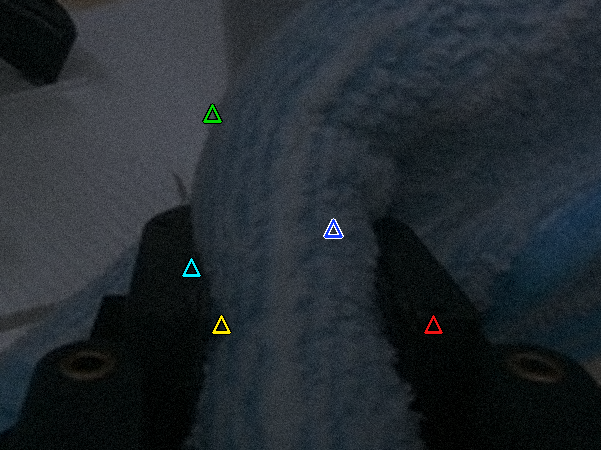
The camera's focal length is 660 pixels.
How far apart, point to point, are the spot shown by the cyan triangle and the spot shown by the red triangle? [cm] 3.0 cm
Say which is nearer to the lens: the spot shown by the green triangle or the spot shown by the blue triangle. the spot shown by the blue triangle
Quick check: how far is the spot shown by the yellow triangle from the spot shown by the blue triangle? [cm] 1.9 cm
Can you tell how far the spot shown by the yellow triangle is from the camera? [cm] 8.0 cm
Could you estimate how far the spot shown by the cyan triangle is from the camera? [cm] 8.3 cm
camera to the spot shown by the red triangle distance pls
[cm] 7.5 cm
